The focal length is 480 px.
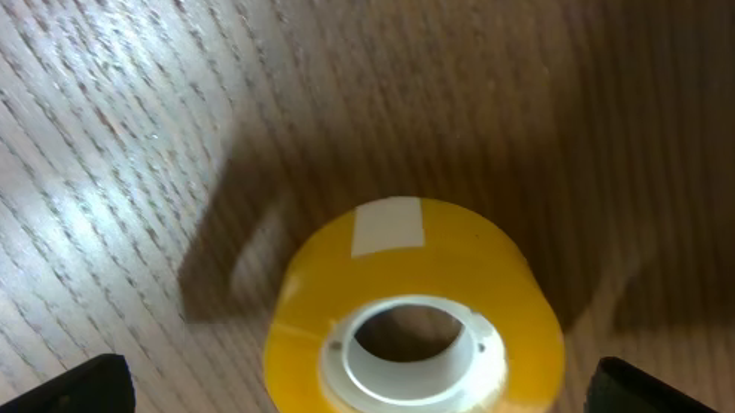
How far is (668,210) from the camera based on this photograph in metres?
0.10

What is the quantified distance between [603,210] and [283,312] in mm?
64

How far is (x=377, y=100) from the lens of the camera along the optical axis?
85mm

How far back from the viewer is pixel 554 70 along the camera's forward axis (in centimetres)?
8.3

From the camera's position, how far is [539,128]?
0.287ft

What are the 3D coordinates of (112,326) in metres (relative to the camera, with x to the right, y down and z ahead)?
(-0.058, 0.027, 0.107)

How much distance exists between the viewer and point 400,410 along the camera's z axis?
3.83 inches

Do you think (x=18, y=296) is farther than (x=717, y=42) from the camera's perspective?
Yes

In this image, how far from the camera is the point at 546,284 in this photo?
4.03 inches

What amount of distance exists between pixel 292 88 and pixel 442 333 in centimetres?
6.2

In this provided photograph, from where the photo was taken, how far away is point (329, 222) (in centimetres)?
9.5

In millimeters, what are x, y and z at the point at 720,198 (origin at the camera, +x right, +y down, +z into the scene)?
(68, -2, 94)

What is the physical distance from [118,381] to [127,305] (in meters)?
0.02

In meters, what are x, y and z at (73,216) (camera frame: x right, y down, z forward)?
(-0.059, 0.002, 0.095)

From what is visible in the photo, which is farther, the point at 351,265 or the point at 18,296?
the point at 18,296

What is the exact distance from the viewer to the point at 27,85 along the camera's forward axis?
0.274ft

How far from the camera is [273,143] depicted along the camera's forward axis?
3.48 inches

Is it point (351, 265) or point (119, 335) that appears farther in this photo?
point (119, 335)

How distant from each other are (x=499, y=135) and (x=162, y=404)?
0.10 meters

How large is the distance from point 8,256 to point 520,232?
0.349ft

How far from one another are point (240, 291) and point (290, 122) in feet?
0.13
